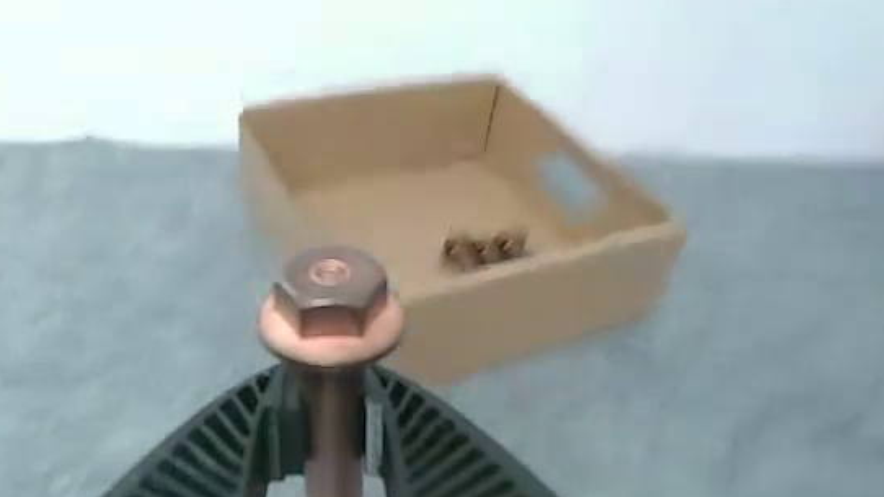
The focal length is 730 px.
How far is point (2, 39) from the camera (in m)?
0.471
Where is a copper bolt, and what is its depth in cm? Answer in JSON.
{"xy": [331, 316], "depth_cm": 10.2}
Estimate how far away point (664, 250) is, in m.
0.386
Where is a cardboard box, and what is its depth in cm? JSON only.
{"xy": [382, 170], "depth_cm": 51.4}
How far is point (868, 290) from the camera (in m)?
0.476
